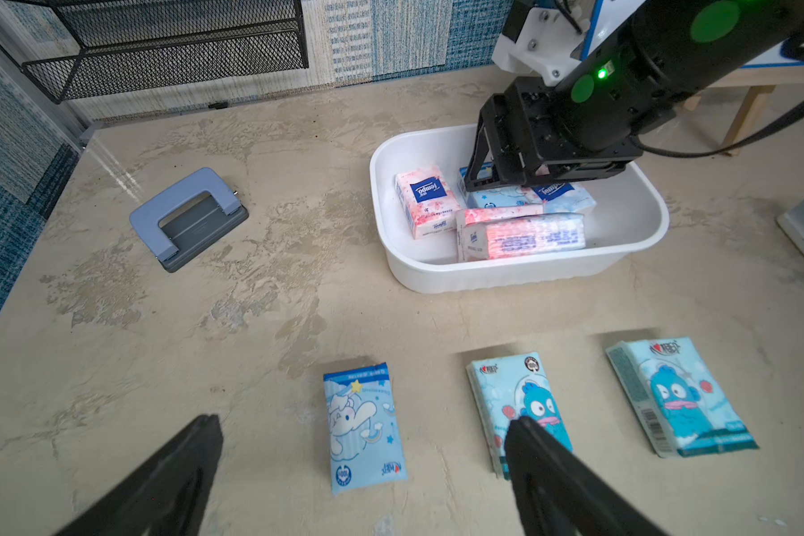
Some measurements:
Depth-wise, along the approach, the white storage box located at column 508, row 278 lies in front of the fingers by 163 mm.
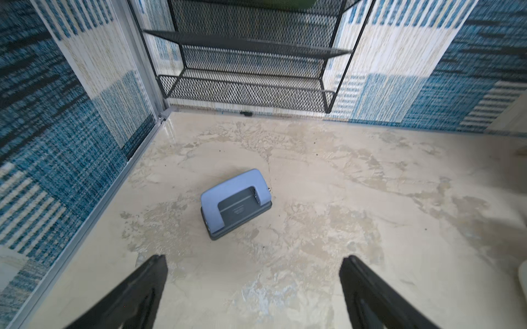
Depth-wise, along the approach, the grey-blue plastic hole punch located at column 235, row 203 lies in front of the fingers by 162 mm.
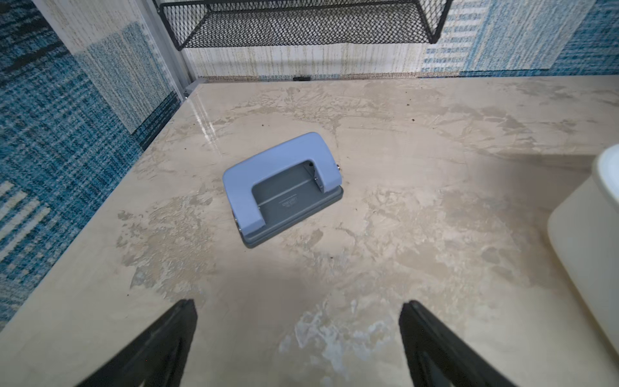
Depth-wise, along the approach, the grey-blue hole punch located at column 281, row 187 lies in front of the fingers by 126 mm.
